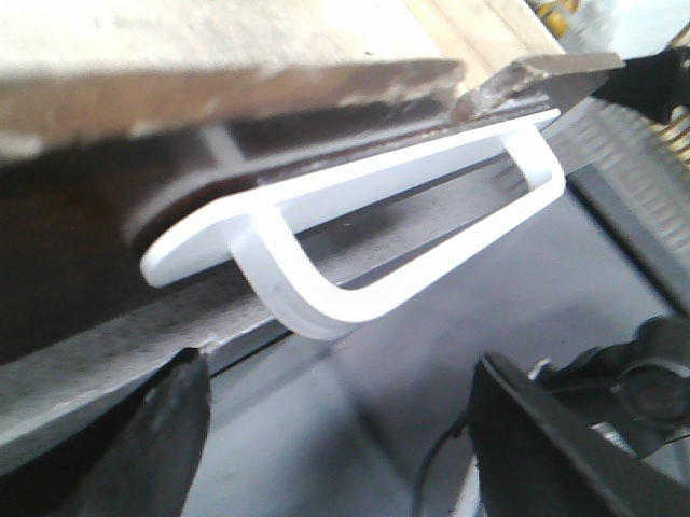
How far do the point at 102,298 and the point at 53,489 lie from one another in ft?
0.212

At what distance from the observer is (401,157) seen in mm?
140

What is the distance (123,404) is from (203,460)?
19.6 centimetres

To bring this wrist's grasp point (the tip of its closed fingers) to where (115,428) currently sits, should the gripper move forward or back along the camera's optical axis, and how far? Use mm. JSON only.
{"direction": "back", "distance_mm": 37}

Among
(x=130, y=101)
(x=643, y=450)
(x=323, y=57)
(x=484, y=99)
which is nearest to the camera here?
(x=130, y=101)

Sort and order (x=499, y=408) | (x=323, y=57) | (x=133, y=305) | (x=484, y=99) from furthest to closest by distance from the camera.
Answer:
1. (x=323, y=57)
2. (x=484, y=99)
3. (x=133, y=305)
4. (x=499, y=408)

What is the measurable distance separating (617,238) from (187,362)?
28.30 inches

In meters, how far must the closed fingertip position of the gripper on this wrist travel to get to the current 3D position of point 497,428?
0.033

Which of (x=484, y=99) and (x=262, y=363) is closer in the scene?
(x=484, y=99)

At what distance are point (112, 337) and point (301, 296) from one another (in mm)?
179

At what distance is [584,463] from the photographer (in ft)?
0.244

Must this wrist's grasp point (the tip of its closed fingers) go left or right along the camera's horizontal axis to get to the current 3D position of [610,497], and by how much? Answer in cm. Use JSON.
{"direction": "right", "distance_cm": 3.3}

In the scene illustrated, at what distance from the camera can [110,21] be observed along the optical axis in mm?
166

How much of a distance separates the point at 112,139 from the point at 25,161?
0.010m

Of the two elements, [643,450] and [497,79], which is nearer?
[497,79]

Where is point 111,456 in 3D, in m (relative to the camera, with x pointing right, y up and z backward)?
(-0.032, -0.030, -0.072)

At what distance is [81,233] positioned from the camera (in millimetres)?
87

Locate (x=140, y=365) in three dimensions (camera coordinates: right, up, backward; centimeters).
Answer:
(-9.8, -6.1, -25.5)

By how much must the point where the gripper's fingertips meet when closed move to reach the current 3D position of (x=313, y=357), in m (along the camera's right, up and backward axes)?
(-0.020, -0.041, -0.211)

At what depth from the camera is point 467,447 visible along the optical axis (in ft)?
1.206

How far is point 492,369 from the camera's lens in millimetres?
105

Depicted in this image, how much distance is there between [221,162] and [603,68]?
0.212 metres

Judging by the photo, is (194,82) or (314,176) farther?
(314,176)

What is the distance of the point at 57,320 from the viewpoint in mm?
121

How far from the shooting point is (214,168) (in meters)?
0.091

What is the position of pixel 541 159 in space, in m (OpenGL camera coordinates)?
(0.085, 0.033, -0.231)

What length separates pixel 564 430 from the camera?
0.083m
